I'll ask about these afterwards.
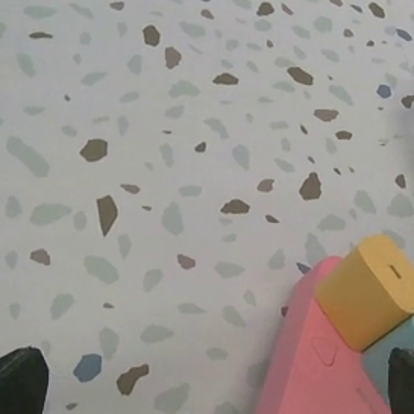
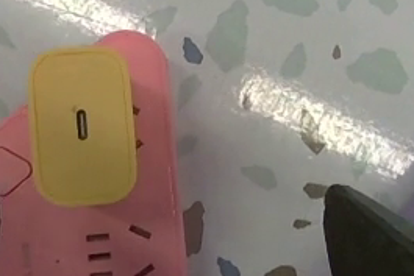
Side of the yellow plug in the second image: left.
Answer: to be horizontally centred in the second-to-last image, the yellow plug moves left.
